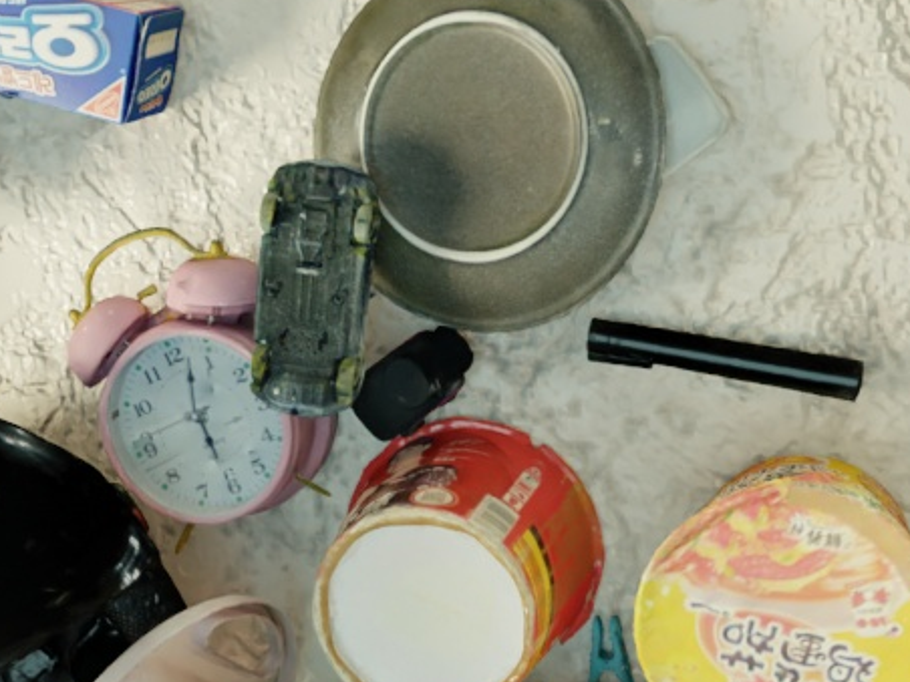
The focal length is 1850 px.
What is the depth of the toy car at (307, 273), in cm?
87.0
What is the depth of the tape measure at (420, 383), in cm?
90.4
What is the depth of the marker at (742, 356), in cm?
88.1
